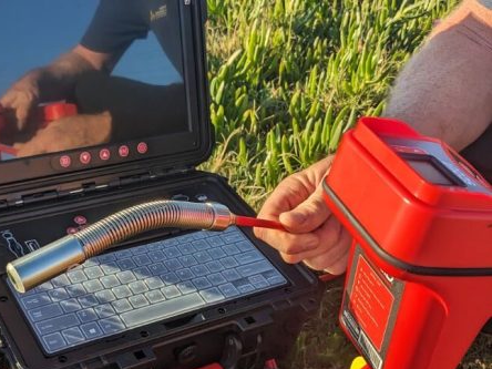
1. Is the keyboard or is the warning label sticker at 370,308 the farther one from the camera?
The keyboard is the farther one.
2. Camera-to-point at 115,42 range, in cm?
The point at 115,42 sits about 122.3 cm away.
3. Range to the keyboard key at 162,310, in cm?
Depth: 113.1 cm.
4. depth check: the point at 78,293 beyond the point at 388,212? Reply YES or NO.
YES
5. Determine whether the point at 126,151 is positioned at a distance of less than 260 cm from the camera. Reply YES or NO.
YES
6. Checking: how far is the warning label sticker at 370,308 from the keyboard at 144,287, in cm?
Close to 30.0 cm.
